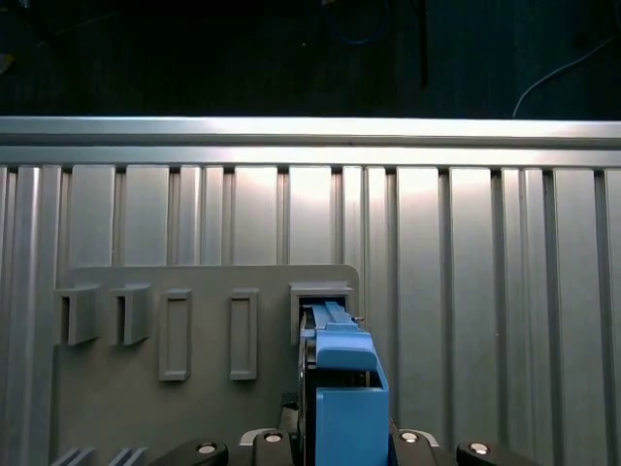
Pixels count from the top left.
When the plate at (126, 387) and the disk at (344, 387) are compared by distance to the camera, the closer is the disk.
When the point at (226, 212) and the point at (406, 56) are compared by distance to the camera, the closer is the point at (226, 212).
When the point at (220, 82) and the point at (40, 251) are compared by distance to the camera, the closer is the point at (40, 251).
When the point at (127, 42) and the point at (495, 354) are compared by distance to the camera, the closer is the point at (495, 354).
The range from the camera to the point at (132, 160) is 27.8 centimetres.
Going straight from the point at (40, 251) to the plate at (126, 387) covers 11.6 centimetres.
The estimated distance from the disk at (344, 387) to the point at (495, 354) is 21.1 centimetres.
